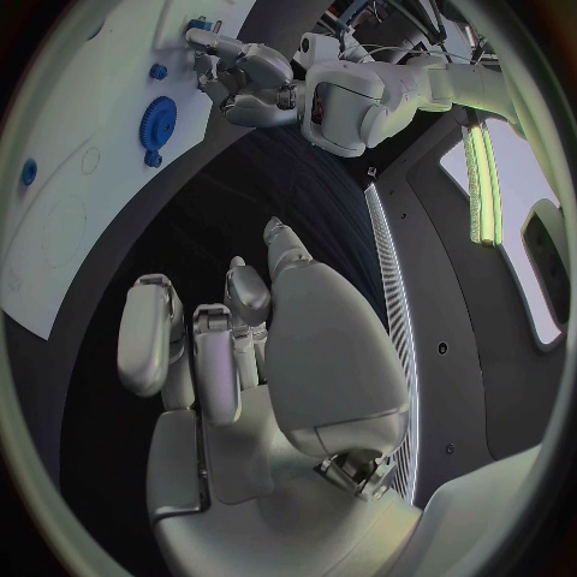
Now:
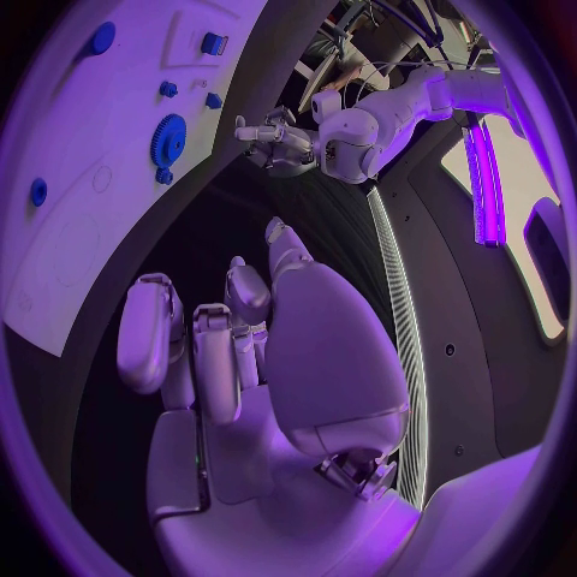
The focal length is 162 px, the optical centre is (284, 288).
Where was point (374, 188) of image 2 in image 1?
[371, 184]
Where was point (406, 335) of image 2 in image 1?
[399, 332]
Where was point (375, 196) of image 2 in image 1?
[373, 193]
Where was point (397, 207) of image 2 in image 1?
[394, 204]
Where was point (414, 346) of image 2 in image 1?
[406, 343]
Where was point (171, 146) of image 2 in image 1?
[160, 128]
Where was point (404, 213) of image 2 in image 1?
[401, 210]
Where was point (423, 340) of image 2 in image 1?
[416, 338]
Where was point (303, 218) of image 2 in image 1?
[298, 210]
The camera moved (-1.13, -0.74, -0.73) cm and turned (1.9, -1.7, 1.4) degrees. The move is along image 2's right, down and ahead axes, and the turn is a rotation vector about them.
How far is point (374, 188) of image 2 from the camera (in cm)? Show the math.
Same point in image 1: (371, 184)
Lens distortion: too large to triangulate
Estimated depth ≈ 241.9 cm
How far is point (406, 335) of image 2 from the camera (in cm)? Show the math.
Same point in image 1: (399, 332)
Lens distortion: too large to triangulate
Estimated depth ≈ 125.8 cm
